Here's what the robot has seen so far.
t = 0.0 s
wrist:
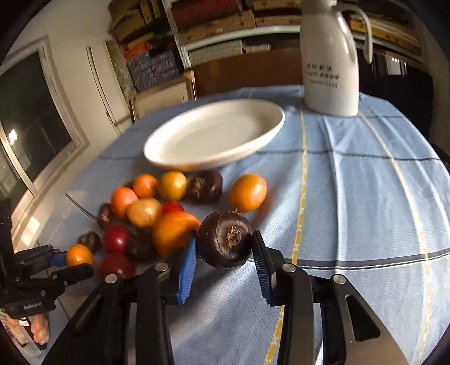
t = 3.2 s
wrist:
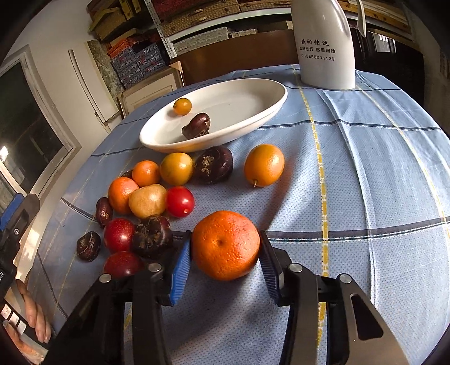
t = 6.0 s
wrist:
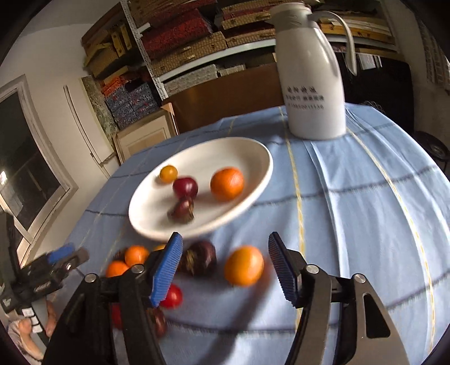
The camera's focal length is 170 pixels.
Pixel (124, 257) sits 19.3 centimeters from the camera.
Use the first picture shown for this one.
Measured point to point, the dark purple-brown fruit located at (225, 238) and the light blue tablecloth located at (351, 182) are 16.8 centimeters apart.
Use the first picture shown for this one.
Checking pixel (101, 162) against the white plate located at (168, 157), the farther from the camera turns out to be pixel (101, 162).
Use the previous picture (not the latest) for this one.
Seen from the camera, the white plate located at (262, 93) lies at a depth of 28.5 centimeters.
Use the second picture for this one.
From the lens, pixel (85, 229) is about 20.7 centimeters away.
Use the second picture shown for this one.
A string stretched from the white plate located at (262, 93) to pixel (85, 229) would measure 39.5 centimeters.
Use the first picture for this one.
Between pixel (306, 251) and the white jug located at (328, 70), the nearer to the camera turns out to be pixel (306, 251).
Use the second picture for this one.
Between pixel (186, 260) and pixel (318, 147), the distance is 17.9 centimeters.
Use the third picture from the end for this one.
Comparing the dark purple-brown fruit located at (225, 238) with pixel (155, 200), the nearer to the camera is the dark purple-brown fruit located at (225, 238).
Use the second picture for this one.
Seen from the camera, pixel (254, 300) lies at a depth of 10.0 centimeters.
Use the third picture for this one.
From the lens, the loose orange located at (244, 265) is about 14.5 centimeters away.
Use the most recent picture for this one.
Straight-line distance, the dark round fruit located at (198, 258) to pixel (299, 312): 11.7 centimeters.
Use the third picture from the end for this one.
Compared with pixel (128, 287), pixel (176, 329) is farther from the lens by 4.0 centimeters.
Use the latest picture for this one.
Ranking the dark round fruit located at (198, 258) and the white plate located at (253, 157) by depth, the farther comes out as the white plate.
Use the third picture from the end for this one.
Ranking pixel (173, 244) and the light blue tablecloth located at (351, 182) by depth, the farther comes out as the light blue tablecloth located at (351, 182).
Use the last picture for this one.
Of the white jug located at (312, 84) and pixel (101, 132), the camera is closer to the white jug located at (312, 84).
